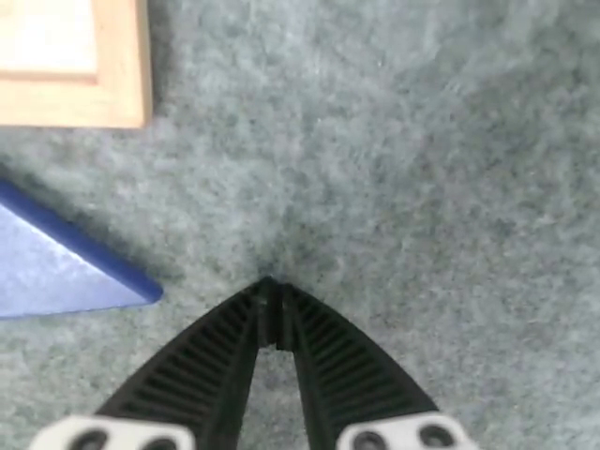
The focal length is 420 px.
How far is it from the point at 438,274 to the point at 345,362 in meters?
0.049

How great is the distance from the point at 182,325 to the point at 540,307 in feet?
0.360

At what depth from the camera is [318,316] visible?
109 millimetres

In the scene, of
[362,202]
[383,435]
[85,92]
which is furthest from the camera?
[362,202]

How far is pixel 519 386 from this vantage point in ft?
0.457

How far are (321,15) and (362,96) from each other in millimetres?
22

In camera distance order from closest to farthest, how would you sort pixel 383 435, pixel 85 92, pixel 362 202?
1. pixel 383 435
2. pixel 85 92
3. pixel 362 202

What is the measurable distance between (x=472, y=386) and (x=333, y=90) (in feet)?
0.341

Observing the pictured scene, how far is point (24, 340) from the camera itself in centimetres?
13.0

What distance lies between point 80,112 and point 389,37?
0.078 m

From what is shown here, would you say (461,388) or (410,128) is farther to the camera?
(461,388)

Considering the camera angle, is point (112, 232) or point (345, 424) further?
point (112, 232)

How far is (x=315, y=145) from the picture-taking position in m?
0.115

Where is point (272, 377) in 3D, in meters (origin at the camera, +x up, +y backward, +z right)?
(-0.049, -0.133, -0.007)

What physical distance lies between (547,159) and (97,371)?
0.482 feet

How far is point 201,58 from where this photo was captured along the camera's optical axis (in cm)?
10.8

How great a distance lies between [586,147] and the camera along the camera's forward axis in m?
0.118

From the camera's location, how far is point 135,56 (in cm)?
9.8

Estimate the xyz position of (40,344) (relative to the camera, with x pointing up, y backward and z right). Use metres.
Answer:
(-0.038, -0.130, -0.078)

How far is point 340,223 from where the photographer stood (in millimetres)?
122

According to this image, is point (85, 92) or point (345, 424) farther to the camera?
point (85, 92)

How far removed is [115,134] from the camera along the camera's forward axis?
11.2 cm

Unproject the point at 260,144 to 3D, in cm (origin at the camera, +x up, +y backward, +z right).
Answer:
(2.1, -11.4, -1.0)
